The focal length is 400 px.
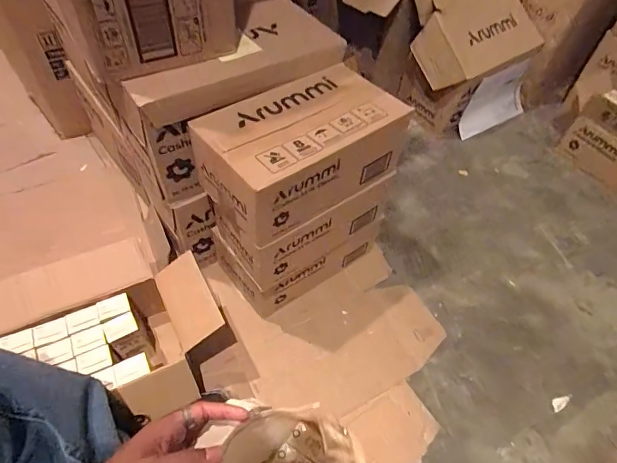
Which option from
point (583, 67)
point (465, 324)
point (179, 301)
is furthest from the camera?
point (583, 67)

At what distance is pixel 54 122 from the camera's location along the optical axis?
1.039 meters

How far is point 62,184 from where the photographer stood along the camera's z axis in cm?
96.7

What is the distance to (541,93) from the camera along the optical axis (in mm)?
1217

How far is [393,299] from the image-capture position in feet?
2.753

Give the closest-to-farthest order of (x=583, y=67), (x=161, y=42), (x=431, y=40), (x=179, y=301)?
(x=161, y=42), (x=179, y=301), (x=431, y=40), (x=583, y=67)

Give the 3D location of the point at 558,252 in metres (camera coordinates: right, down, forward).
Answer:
(0.585, 0.049, 0.937)

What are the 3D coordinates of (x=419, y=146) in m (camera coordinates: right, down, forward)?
(0.315, -0.241, 1.136)

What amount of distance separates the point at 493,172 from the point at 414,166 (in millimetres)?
216

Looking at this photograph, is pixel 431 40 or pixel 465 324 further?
pixel 431 40

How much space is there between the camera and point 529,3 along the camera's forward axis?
1096 millimetres

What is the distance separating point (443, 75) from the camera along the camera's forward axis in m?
1.027

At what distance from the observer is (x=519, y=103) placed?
120.8cm

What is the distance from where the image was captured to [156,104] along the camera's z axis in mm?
545

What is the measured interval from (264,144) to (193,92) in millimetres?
125

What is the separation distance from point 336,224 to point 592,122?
810 millimetres

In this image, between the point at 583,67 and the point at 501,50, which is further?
the point at 583,67

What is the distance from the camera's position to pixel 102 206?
96.5 cm

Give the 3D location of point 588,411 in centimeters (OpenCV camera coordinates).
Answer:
(49.9, 32.1, 71.0)

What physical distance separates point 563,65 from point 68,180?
4.618ft

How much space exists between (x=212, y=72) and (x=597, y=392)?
865mm

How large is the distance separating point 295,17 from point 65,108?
67.4 cm

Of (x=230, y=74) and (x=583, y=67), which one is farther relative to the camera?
(x=583, y=67)
